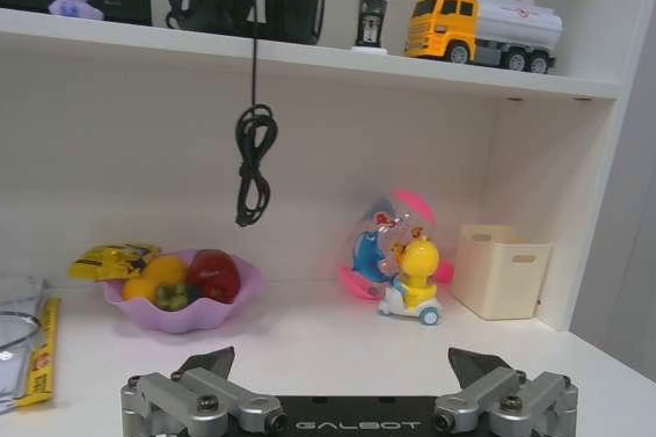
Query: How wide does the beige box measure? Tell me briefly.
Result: 13.3 centimetres
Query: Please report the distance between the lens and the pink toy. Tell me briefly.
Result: It's about 68.4 centimetres away.
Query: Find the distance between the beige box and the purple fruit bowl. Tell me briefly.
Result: Close to 45.8 centimetres.
